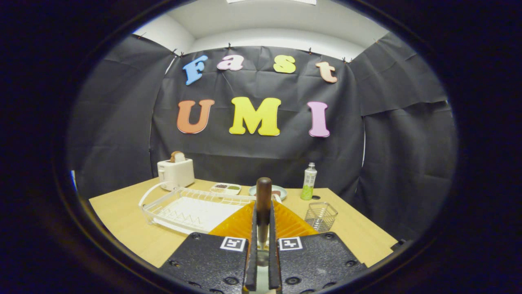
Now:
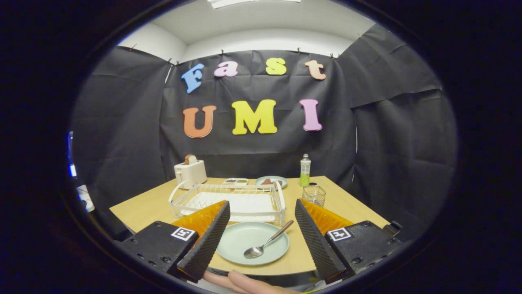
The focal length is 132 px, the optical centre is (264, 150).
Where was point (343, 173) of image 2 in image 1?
[346, 186]
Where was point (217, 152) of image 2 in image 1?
[210, 152]
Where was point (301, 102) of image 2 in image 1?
[308, 104]
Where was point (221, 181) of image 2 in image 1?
[210, 186]
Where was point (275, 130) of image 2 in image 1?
[277, 132]
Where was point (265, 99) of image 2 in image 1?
[270, 97]
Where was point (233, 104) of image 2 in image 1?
[233, 100]
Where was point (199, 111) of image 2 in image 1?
[195, 104]
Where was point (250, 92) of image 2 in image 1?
[254, 89]
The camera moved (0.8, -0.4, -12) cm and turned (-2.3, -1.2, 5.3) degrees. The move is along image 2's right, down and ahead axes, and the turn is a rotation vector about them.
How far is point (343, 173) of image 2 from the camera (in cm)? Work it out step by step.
Same point in image 1: (346, 186)
Lens distortion: too large to triangulate
Estimated depth ≈ 94.2 cm
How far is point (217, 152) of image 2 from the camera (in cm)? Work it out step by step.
Same point in image 1: (210, 152)
Lens distortion: small
Without the rotation = (210, 152) rotated by (2.3, 1.2, -5.3) degrees = (213, 152)
Shift in x = 213 - 217 = -4 px, too small to triangulate
Estimated depth ≈ 96.3 cm
